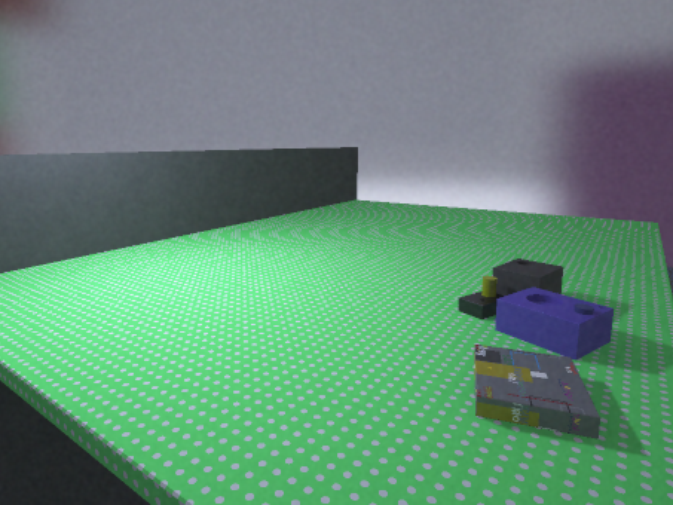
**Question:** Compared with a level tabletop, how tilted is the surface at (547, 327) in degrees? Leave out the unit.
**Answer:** 90

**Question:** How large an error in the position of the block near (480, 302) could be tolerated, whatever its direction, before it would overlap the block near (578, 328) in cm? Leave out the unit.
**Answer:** 3.2

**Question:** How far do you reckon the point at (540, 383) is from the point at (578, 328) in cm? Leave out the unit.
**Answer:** 13.2

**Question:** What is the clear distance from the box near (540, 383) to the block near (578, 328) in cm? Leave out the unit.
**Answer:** 4.4

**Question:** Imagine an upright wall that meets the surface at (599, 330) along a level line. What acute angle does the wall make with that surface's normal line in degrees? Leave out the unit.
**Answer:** 90

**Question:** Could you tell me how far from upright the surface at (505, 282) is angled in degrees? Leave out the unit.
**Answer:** 0

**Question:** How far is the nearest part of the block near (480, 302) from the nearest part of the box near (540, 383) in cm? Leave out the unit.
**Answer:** 14.0

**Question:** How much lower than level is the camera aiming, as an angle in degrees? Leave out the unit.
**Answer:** 14

